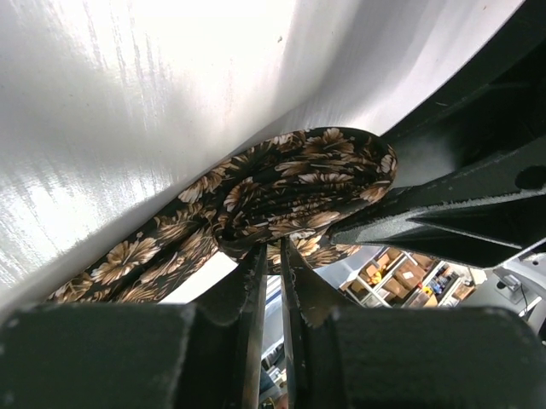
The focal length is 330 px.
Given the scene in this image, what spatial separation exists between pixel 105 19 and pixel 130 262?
8.5 cm

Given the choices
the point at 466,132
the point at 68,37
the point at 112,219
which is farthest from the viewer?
the point at 466,132

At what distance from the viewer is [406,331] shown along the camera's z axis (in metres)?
0.03

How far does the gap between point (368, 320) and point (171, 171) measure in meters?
0.10

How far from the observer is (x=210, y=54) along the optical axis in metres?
0.09

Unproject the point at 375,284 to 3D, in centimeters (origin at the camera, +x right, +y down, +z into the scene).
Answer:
(125.1, 98.9, 398.9)

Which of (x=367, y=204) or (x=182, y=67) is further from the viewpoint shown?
(x=367, y=204)

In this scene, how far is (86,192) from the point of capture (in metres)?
0.09

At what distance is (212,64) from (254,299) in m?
0.07

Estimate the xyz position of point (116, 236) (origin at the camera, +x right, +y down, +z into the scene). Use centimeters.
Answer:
(-5.6, 1.2, 11.6)

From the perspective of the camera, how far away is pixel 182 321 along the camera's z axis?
0.108 ft

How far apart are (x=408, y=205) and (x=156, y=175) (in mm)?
95

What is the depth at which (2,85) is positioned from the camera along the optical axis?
0.205 ft

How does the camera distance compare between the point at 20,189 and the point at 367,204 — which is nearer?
the point at 20,189

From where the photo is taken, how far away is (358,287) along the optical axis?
401.6 cm

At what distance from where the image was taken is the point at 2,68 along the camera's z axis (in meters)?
0.06

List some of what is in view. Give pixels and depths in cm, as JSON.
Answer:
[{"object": "roll", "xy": [294, 183], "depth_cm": 13.5}]

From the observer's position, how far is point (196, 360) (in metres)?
0.04
